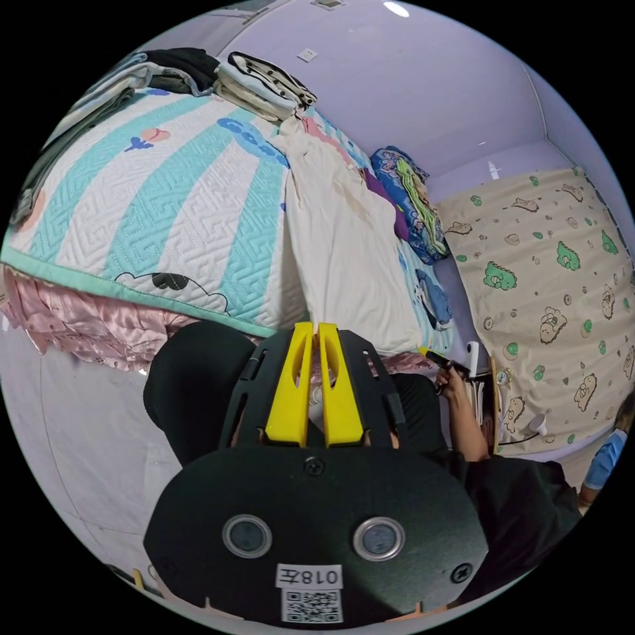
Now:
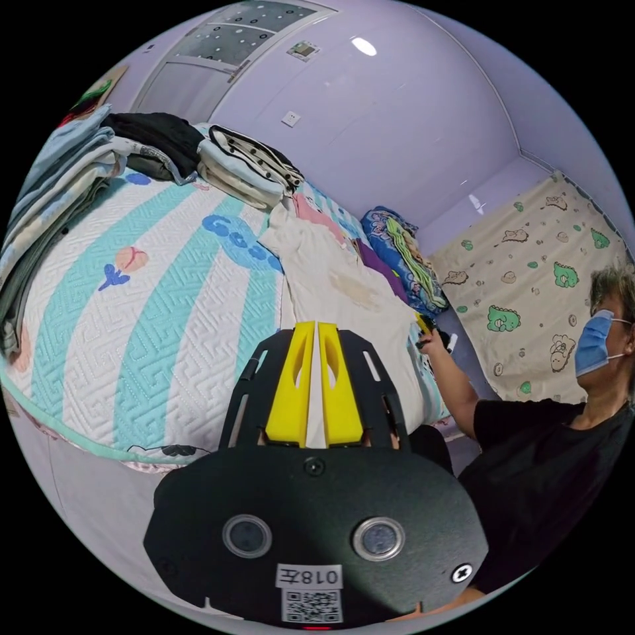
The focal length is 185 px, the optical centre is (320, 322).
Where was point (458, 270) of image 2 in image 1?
[463, 221]
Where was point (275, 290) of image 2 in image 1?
[281, 176]
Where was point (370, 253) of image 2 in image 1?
[375, 183]
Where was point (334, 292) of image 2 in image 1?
[337, 198]
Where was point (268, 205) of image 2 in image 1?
[279, 118]
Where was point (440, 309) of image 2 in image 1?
[440, 256]
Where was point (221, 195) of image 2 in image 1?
[234, 107]
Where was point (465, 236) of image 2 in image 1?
[475, 192]
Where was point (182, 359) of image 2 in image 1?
[193, 197]
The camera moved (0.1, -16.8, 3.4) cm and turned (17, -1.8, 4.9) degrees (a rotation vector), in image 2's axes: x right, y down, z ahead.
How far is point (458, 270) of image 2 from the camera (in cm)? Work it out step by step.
In image 1: (463, 221)
Lens distortion: too large to triangulate
Depth by eye: about 163.4 cm
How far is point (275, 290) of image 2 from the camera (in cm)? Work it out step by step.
In image 1: (281, 176)
Lens distortion: too large to triangulate
Depth by eye: about 49.7 cm
